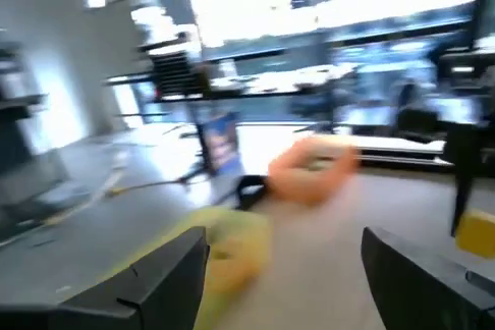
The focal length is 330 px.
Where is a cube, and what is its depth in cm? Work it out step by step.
Position in the image: (480, 231)
Edges: (474, 253), (487, 212)
Size in pixels = sqrt((487 - 474)^2 + (253 - 212)^2) = 43 px
Real size: about 3.5 cm
Depth = focal length * real size / size in pixels = 330 * 3.5 / 43 = 26.9 cm
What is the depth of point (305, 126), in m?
3.217
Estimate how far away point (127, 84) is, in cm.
424.4
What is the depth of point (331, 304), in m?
0.385
